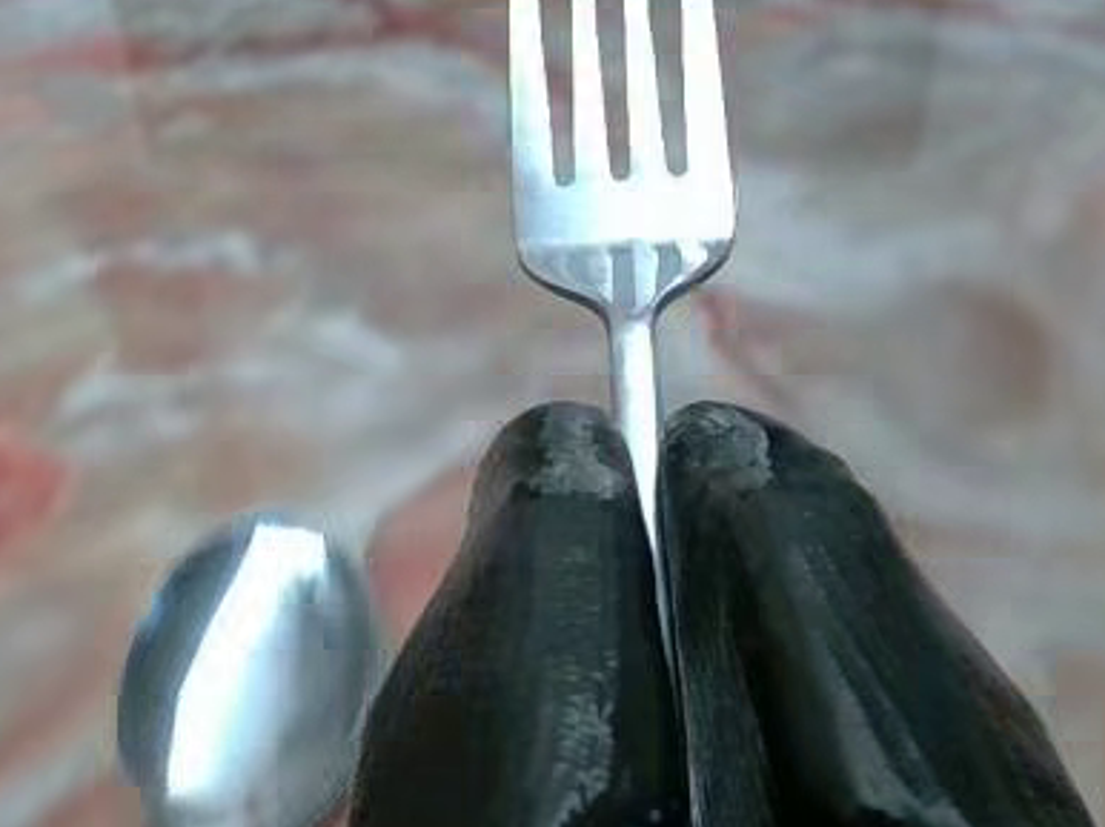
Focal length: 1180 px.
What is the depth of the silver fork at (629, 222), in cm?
11.8
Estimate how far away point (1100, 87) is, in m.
0.360
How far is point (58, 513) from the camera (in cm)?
21.5
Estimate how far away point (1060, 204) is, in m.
0.295
